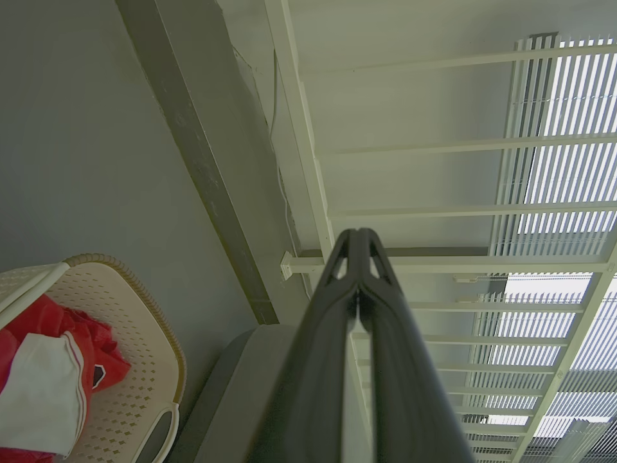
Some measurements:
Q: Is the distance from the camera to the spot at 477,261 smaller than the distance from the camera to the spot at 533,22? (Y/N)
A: N
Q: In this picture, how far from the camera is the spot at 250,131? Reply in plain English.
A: I'd say 818 mm.
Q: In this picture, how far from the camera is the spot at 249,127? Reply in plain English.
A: The spot at 249,127 sits about 812 mm away.
